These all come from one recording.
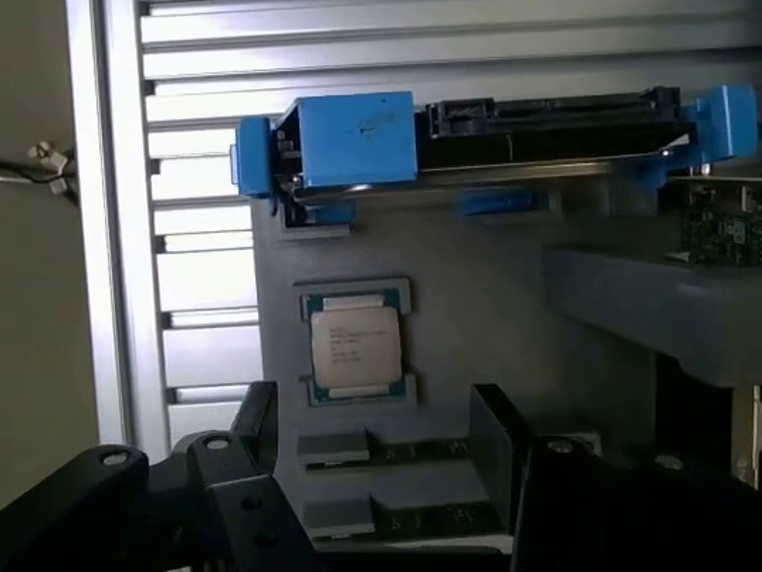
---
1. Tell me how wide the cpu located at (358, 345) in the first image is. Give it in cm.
4.2 centimeters
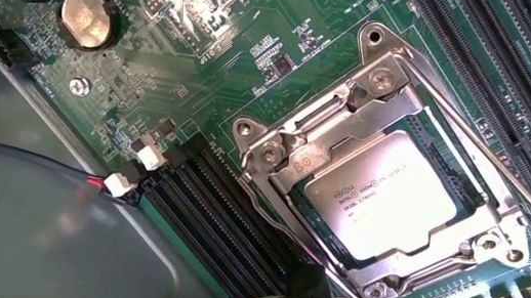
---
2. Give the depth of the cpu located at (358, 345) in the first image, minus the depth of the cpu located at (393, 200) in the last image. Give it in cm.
11.6 centimeters
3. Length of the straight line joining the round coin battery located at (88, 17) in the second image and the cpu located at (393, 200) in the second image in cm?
12.9 centimeters
